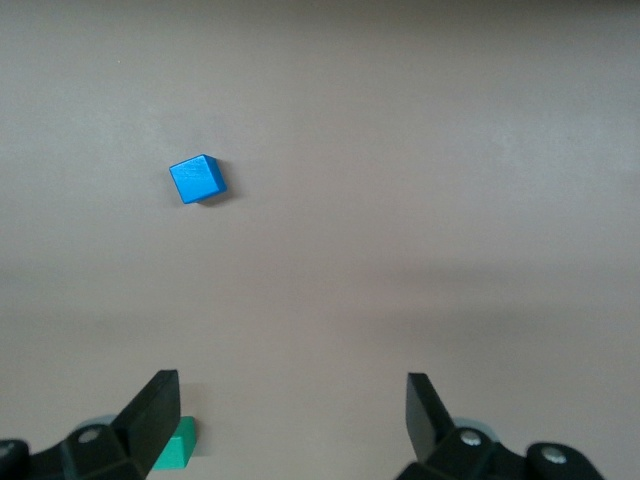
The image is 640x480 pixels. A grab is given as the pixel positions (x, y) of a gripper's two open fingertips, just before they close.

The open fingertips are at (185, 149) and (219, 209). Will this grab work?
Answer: Yes

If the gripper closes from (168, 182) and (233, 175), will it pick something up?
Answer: Yes

